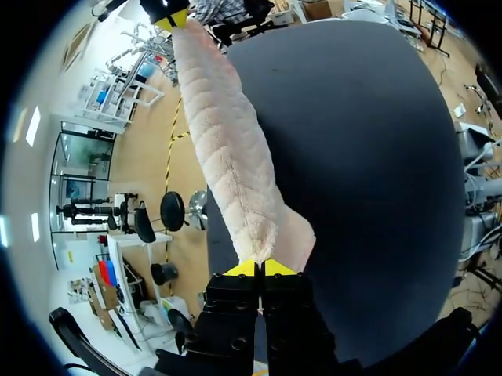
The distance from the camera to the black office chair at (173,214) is 115 centimetres.
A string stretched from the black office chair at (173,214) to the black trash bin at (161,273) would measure 95 centimetres.
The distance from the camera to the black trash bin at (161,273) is 150 centimetres.
